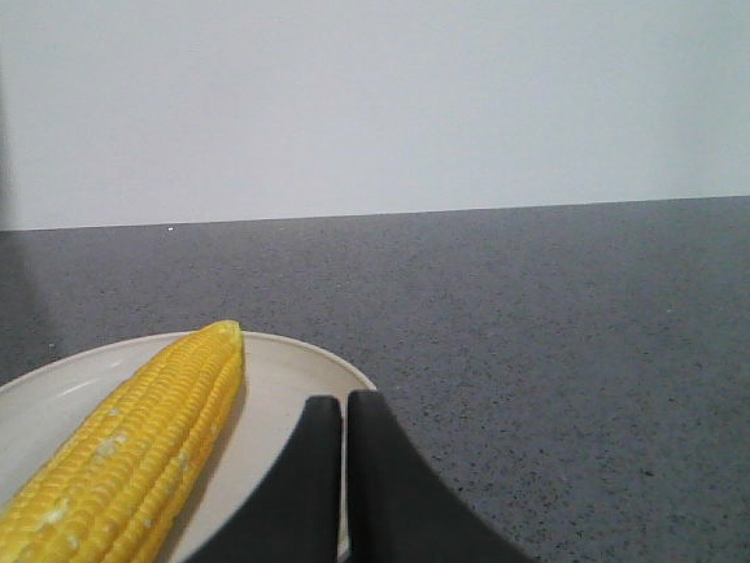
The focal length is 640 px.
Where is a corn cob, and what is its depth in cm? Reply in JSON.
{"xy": [72, 548], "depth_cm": 19.4}
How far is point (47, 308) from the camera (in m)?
0.44
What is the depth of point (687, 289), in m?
0.44
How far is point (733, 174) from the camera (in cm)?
64.3
